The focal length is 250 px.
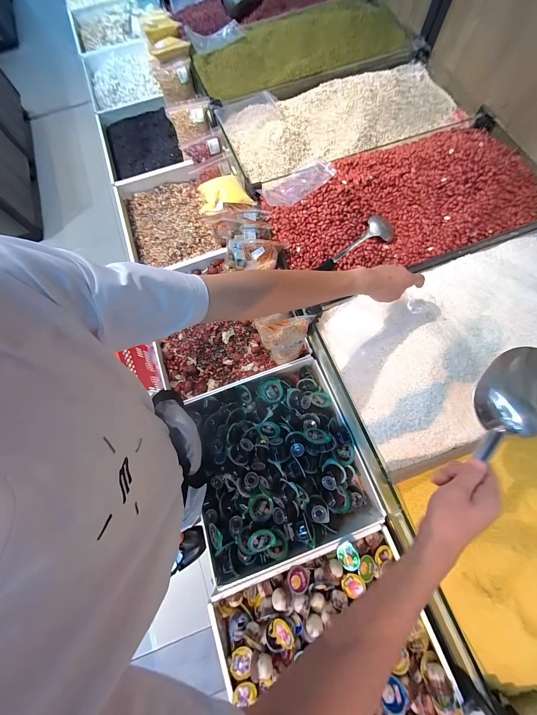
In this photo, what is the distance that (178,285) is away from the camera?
272 millimetres

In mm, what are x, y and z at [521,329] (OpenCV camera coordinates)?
(505, -57, 500)

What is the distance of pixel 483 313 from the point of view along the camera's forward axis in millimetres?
522

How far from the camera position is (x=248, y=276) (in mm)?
333

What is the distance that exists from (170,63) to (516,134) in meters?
1.138

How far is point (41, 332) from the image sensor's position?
19.4 cm

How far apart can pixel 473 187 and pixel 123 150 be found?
4.045ft

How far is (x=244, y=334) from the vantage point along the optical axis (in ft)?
2.398

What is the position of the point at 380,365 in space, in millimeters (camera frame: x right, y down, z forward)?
(237, 16, 529)

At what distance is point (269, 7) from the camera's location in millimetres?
936

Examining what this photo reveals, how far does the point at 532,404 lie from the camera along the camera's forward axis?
334 millimetres

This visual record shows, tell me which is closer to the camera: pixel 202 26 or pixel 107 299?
pixel 107 299

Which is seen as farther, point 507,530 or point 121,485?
point 507,530

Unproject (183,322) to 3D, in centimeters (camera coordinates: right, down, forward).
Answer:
(-9.9, -4.1, 29.1)

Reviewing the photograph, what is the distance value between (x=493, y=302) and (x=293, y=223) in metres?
0.485

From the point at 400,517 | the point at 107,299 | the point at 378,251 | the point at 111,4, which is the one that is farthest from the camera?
the point at 111,4

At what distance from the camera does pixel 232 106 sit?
0.820 metres

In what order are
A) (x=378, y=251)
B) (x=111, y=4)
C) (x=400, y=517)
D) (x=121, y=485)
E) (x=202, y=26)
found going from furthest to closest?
(x=111, y=4) → (x=202, y=26) → (x=378, y=251) → (x=400, y=517) → (x=121, y=485)

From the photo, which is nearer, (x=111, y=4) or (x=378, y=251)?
(x=378, y=251)

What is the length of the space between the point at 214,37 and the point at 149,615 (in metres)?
1.564

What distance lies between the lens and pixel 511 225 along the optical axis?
2.162 ft

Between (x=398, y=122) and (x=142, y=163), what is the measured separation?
892 mm

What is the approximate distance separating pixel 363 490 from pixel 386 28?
1.417m
